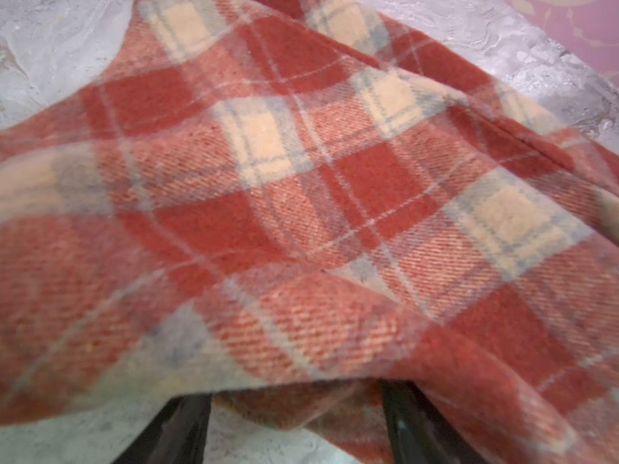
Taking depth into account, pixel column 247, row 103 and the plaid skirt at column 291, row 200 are 6cm apart.
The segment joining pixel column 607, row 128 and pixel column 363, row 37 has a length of 20cm.
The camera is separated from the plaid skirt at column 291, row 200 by 13cm.
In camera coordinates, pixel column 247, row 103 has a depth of 14cm.
